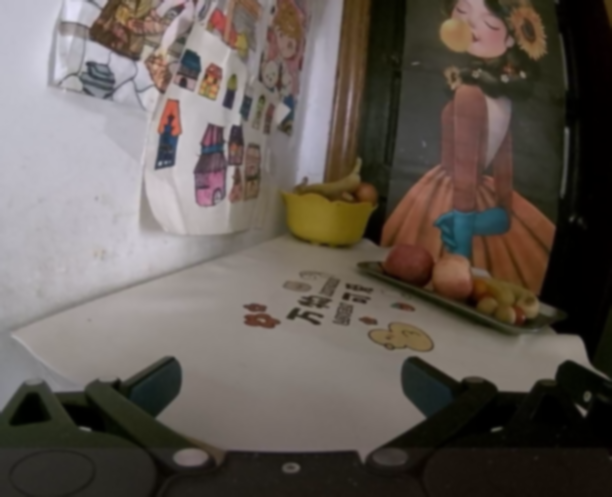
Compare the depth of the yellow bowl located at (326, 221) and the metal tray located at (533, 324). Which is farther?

the yellow bowl

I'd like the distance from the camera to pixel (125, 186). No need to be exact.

0.29 m

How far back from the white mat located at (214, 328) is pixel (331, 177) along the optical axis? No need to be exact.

0.61 m

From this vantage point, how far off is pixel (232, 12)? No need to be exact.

0.39 m

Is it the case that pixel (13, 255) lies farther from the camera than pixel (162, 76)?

no

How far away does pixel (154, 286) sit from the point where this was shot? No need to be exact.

0.32 m

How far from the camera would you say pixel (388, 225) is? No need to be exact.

1.07 m

